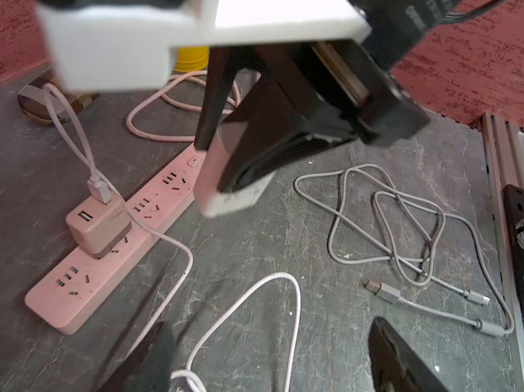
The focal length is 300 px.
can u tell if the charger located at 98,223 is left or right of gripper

Left.

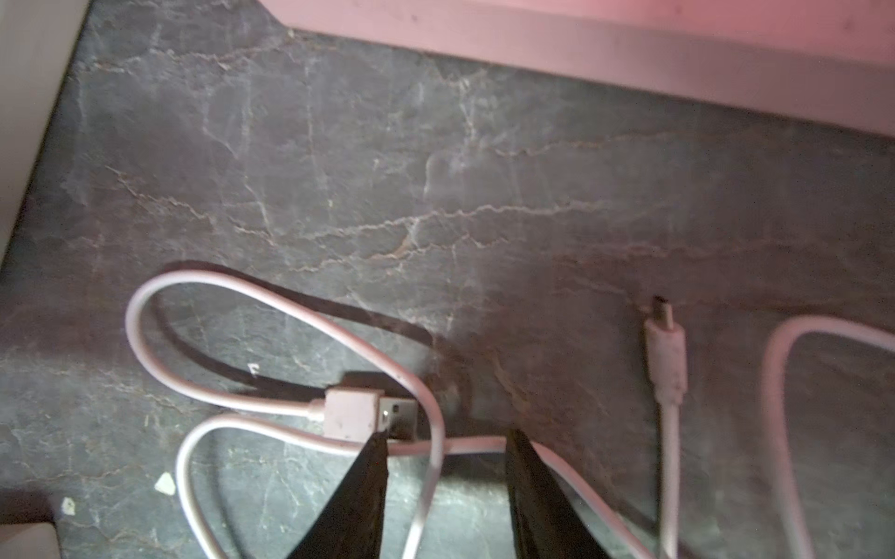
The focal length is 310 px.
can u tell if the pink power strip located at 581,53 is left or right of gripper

Right.

